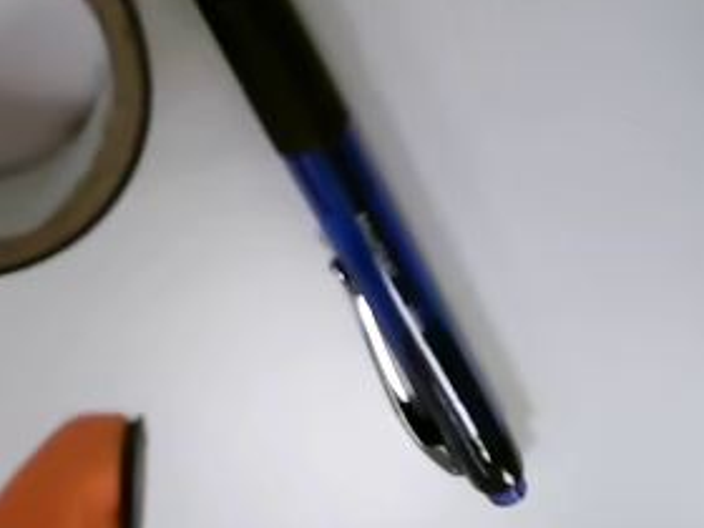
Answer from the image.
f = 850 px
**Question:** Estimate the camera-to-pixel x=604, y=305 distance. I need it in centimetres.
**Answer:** 14.3 cm

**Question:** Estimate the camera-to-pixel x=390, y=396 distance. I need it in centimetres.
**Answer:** 13.7 cm

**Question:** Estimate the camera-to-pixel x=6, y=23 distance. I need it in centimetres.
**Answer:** 9.6 cm

